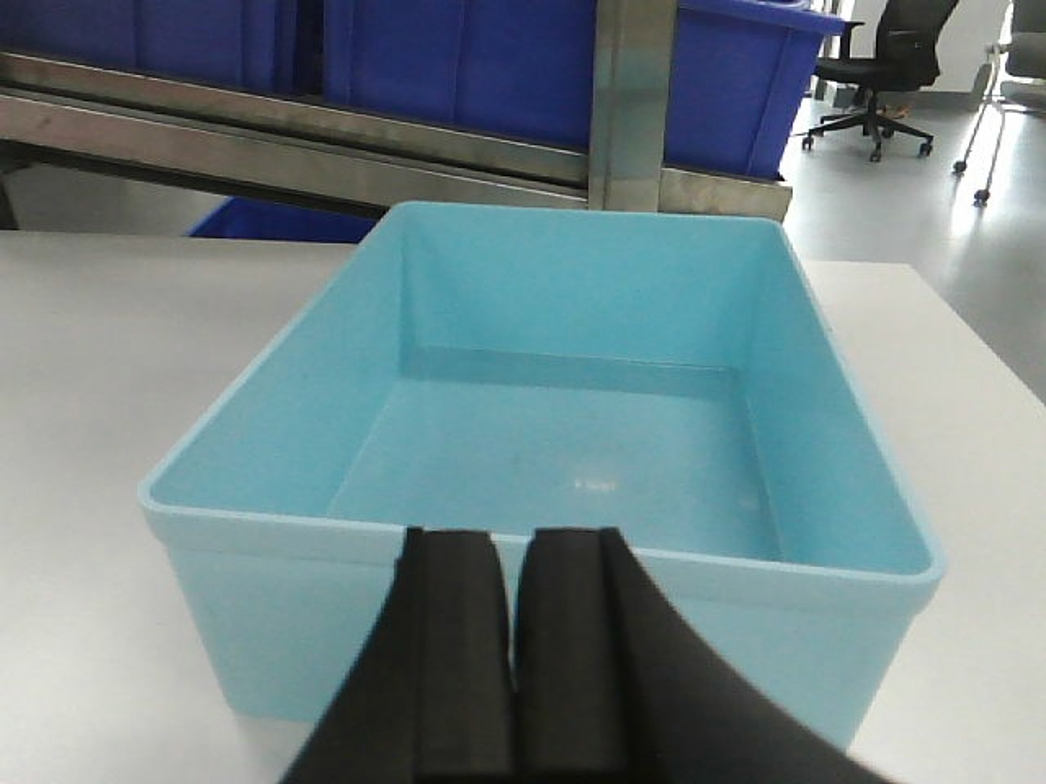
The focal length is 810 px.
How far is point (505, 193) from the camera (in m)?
0.682
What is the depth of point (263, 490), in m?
0.330
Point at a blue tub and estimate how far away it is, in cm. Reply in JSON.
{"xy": [574, 443], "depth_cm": 45.6}
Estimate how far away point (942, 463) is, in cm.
46.5
